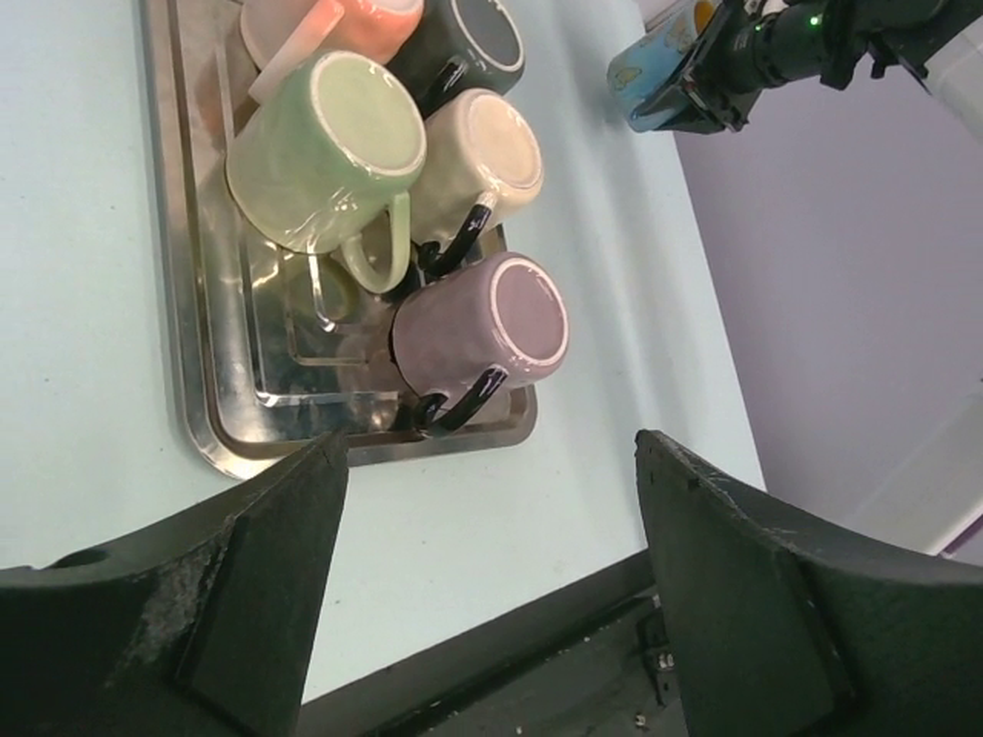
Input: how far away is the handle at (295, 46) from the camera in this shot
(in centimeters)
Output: Relative to the camera, the handle at (295, 46) sits at a depth of 33.4 cm.
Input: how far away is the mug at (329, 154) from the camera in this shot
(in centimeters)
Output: Relative to the camera, the mug at (329, 154) sits at a depth of 29.8 cm.
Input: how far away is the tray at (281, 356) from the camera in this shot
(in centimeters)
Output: Relative to the camera, the tray at (281, 356) sits at a depth of 34.2 cm.
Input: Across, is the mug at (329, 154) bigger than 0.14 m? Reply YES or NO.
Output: NO
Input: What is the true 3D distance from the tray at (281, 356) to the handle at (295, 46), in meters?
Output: The actual distance between the tray at (281, 356) and the handle at (295, 46) is close to 0.175 m.
